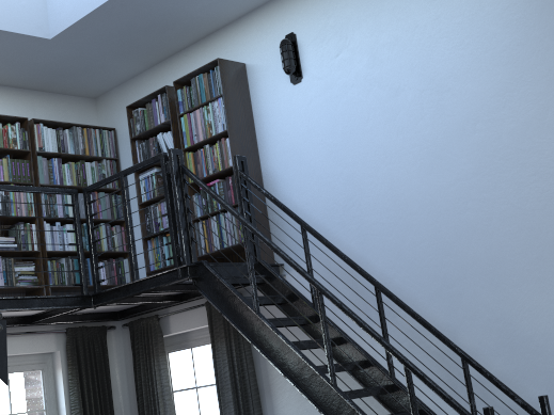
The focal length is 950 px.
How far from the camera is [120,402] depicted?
8246mm

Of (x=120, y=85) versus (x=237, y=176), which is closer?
(x=237, y=176)

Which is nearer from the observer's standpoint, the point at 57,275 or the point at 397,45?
the point at 397,45

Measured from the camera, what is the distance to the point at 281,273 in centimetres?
708

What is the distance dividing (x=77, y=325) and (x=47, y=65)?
2230 mm

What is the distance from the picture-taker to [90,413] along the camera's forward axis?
7.88 meters

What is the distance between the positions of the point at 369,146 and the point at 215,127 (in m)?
1.35

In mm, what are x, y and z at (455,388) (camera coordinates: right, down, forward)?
(1123, 1143, 5984)

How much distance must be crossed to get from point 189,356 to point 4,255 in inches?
68.7

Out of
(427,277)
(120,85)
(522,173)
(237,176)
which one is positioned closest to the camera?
(522,173)

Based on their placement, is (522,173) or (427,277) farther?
(427,277)

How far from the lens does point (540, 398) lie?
524 cm

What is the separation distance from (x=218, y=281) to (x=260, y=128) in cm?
150

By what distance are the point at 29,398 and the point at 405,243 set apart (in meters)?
3.52

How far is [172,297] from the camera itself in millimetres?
7742

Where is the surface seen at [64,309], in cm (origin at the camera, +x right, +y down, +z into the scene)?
(-167, 81, 744)

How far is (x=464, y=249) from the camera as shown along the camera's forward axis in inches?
235

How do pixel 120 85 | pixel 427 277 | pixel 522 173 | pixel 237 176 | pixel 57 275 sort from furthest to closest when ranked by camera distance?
pixel 120 85
pixel 57 275
pixel 237 176
pixel 427 277
pixel 522 173

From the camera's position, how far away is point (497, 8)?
5.87 m

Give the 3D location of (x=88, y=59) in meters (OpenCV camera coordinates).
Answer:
(-1.58, -1.24, 7.87)

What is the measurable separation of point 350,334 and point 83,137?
3204 mm

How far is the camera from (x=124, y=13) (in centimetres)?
709

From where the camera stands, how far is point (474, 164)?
5945 millimetres
